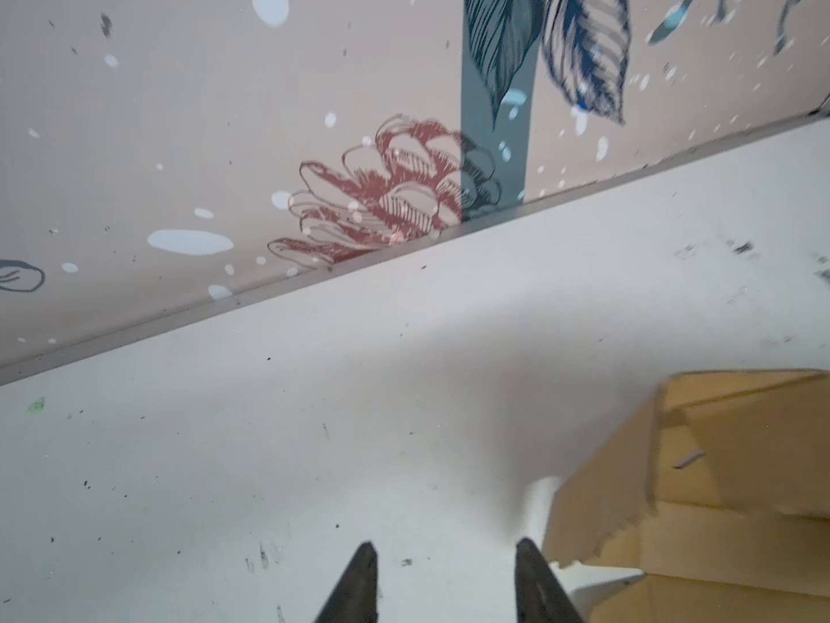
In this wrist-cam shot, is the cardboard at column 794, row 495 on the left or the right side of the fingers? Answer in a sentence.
With respect to the fingers, the cardboard at column 794, row 495 is located on the right.

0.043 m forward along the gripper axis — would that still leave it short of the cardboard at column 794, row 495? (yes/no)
no

